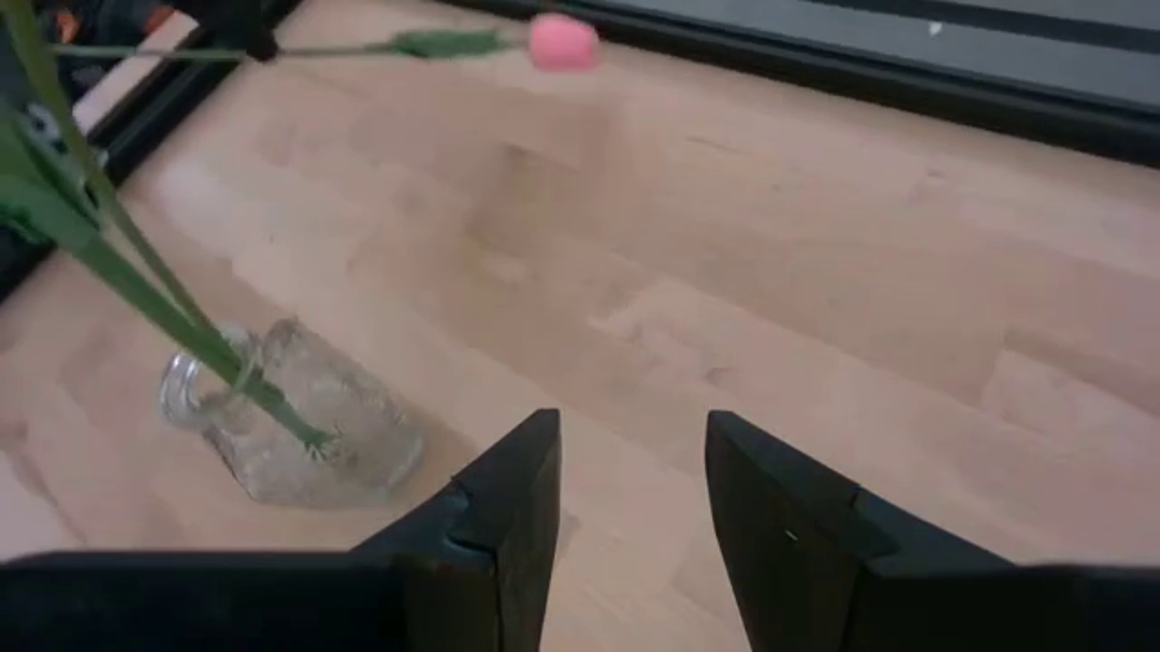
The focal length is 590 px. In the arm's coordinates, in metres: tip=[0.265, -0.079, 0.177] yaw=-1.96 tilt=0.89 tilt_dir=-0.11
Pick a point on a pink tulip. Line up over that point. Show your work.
Pink tulip: at (573, 55)
Going straight down, the gripper lands at: (740, 549)
Offset right in the picture ≈ -0.073 m
Offset up in the picture ≈ 0.330 m
Picture right, in the arm's axes = (cos(yaw), sin(yaw)) = (cos(-1.96), sin(-1.96)) = (-0.379, -0.925)
Picture up, in the arm's axes = (-sin(yaw), cos(yaw)) = (0.925, -0.379)
Move = offset right * picture right + offset up * picture up = -0.073 * (-0.379, -0.925) + 0.330 * (0.925, -0.379) = (0.333, -0.058) m
New position = tip + move = (0.265, -0.079) + (0.333, -0.058) = (0.598, -0.137) m
Distance to move = sqrt(0.333^2 + (-0.058)^2) = 0.338 m
Already lined up (within 0.02 m)? 0.338 >= 0.02, so no
